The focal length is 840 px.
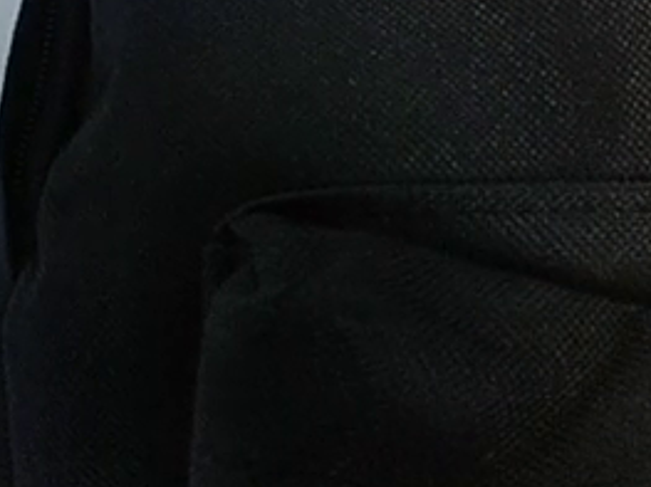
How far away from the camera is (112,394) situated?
114 millimetres

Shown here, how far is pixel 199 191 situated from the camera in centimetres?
12.9

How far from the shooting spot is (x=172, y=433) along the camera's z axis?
111 mm

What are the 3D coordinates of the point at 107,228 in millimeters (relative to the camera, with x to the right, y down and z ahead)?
(-34, -2, 129)

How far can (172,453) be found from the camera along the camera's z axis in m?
0.11

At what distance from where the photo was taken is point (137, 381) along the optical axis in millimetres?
115

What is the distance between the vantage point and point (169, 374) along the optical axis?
0.12 m

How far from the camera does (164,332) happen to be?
0.12m

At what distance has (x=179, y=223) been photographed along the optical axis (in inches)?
5.04
